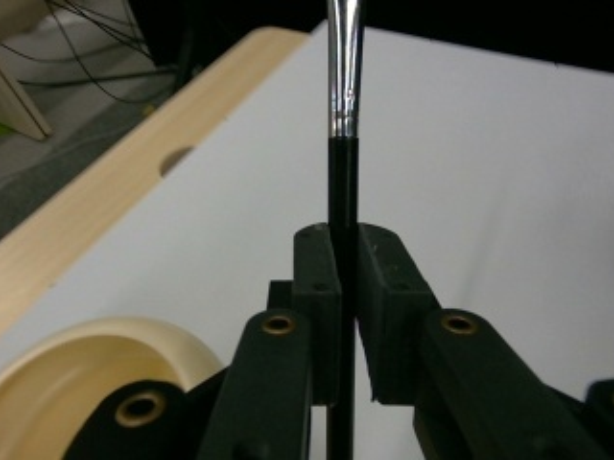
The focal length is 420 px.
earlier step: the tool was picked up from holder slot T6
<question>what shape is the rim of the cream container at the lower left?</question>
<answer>round</answer>
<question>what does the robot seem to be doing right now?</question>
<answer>it's holding a brush upright over a white surface.</answer>
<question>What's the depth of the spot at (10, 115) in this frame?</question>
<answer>1464 mm</answer>
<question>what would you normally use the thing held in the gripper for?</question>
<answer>painting</answer>
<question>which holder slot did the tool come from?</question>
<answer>slot T6</answer>
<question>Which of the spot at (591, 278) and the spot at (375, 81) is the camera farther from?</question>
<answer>the spot at (375, 81)</answer>
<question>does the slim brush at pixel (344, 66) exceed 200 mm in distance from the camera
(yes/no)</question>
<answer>no</answer>
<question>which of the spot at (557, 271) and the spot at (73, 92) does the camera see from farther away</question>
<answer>the spot at (73, 92)</answer>
